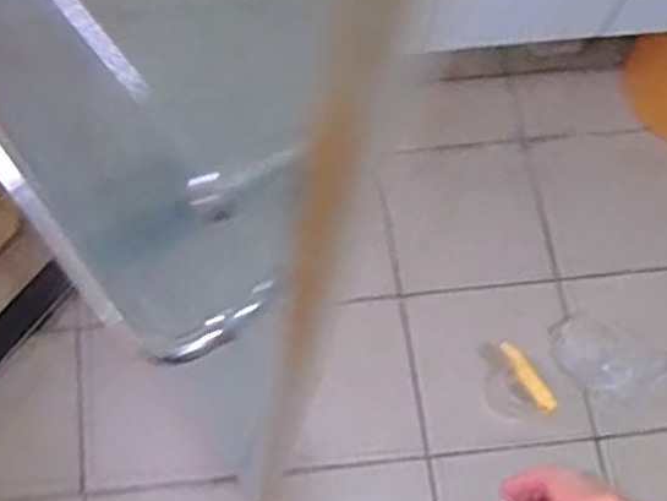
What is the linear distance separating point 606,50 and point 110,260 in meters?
1.066

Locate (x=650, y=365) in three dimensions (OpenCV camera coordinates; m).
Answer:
(0.570, 0.215, 1.516)

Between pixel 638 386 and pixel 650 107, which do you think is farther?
pixel 650 107

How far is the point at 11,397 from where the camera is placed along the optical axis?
141.1 cm

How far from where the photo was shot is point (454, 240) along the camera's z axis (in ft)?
5.216

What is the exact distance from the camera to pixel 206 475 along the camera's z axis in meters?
1.410

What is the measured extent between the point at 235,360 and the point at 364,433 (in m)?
0.269

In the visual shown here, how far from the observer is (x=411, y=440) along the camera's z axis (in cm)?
145.8

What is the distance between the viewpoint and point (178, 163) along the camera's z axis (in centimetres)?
156.2

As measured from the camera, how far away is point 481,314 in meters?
1.556

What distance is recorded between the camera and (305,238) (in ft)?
4.973

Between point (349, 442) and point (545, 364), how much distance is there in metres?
0.389

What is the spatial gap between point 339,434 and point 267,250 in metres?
0.364

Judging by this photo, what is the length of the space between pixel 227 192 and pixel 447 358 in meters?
1.230

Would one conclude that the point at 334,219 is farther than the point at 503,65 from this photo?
No

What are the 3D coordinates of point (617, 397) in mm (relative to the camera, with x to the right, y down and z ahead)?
(508, 272, 1500)

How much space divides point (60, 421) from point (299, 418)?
43.4 cm

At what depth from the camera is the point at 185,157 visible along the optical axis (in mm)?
1548

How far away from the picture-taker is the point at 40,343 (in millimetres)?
1449

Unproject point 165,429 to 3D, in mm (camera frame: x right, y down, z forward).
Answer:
(-310, 328, 1427)
